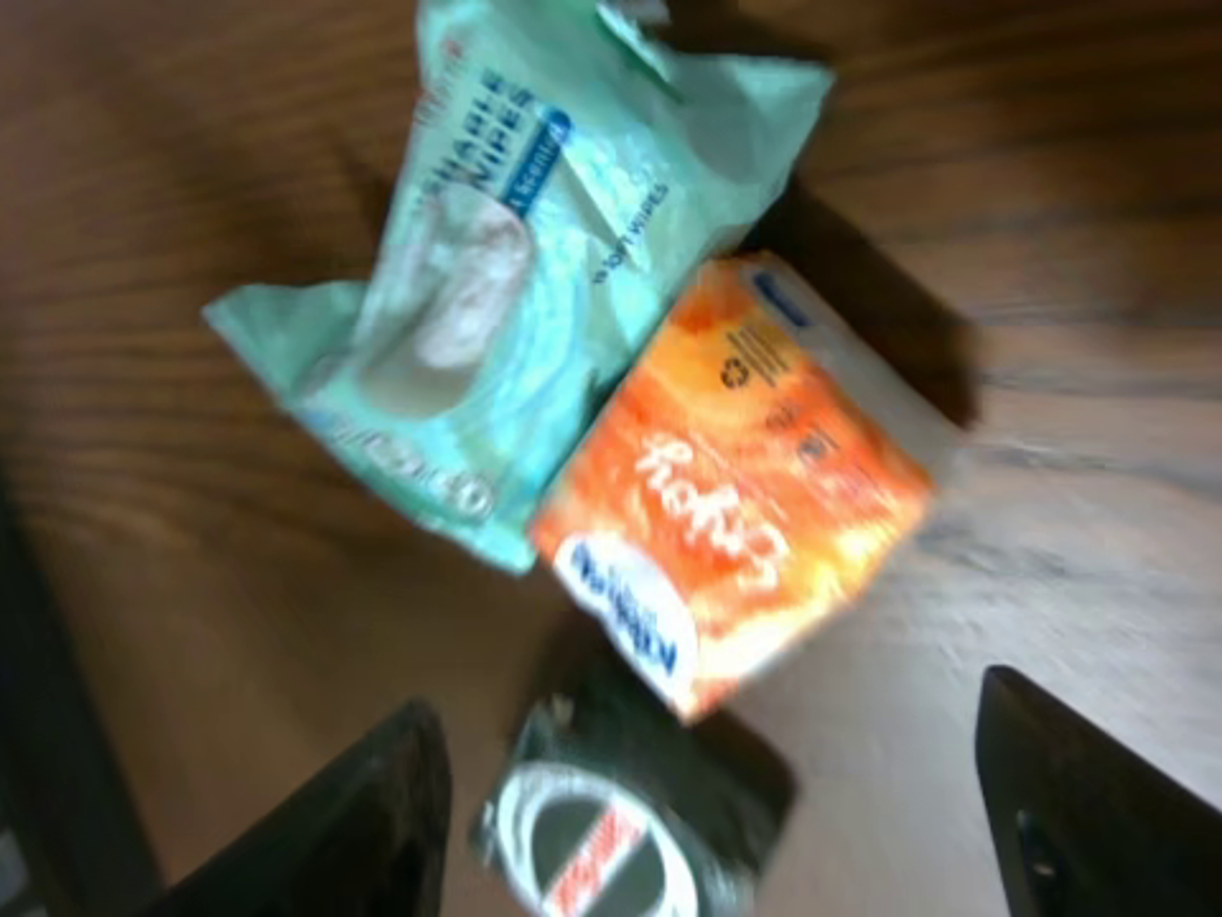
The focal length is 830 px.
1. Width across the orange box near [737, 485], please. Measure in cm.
My estimate is 7.0 cm.
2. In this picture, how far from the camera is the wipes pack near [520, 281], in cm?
The wipes pack near [520, 281] sits about 14.1 cm away.
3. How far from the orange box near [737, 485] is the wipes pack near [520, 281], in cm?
roughly 5.1 cm
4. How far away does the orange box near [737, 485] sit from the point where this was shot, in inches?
5.3 in.
